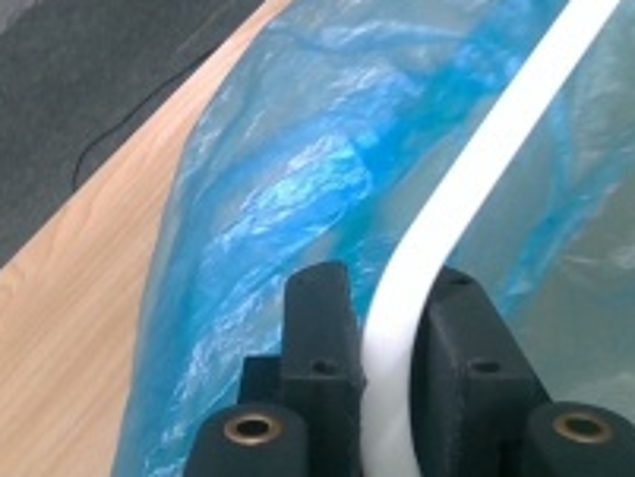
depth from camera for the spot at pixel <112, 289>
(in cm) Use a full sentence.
The depth of the spot at pixel <112, 289> is 47.4cm.

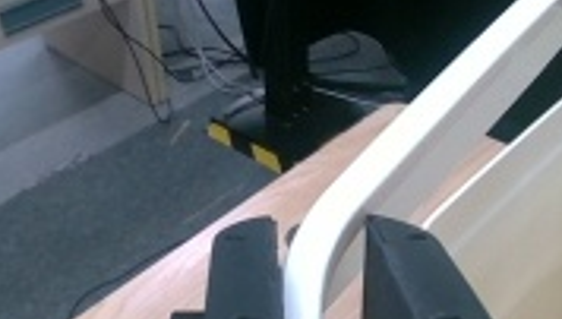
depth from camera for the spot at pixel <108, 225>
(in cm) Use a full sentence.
The depth of the spot at pixel <108, 225> is 151.2cm.

